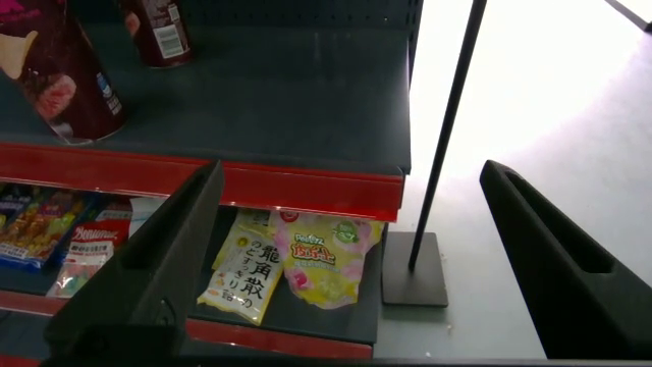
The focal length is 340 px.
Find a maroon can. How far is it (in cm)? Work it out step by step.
Pixel: (155, 24)
Edge pixels: (132, 38), (183, 21)
Size in the image = √((183 - 132)² + (38 - 21)²) = 54 px
Real size ≈ 6.0 cm
Depth = focal length × real size / size in the image = 340 × 6.0 / 54 = 37.8 cm
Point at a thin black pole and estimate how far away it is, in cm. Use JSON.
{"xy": [467, 49], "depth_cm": 64.8}
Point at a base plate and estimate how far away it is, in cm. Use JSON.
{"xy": [413, 289], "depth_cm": 115.1}
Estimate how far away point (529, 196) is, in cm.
10.5
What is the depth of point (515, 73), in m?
2.009
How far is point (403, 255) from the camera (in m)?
1.231
